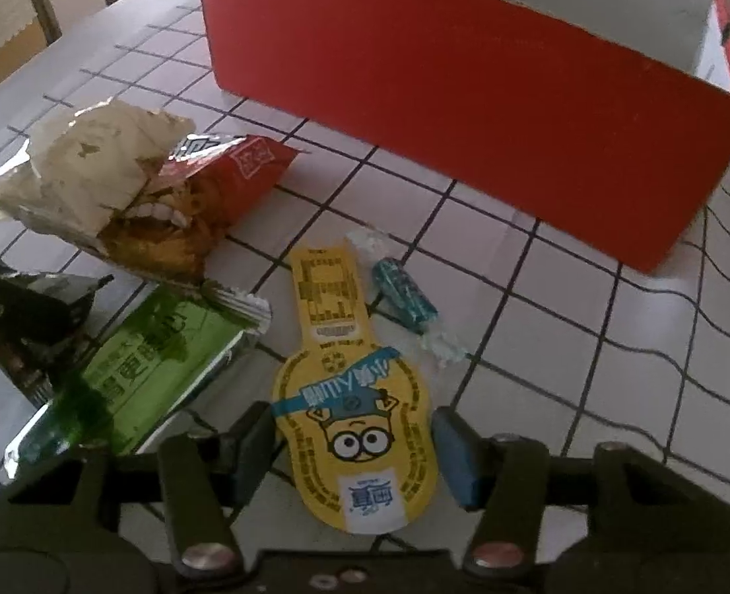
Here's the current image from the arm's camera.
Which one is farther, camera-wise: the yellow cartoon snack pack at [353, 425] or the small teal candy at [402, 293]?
the small teal candy
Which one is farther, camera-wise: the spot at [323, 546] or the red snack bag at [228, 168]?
the red snack bag at [228, 168]
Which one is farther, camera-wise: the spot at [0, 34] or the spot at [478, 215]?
the spot at [0, 34]
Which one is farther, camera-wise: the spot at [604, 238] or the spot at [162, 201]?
the spot at [604, 238]
